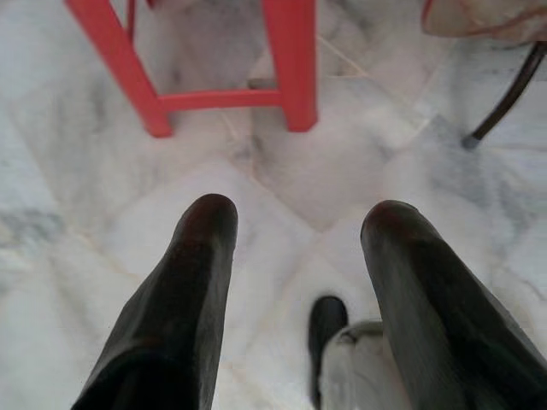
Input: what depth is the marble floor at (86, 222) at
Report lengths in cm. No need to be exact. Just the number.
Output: 68
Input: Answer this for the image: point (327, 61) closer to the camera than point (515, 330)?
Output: no
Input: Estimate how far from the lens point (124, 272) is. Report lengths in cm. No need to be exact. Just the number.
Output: 66
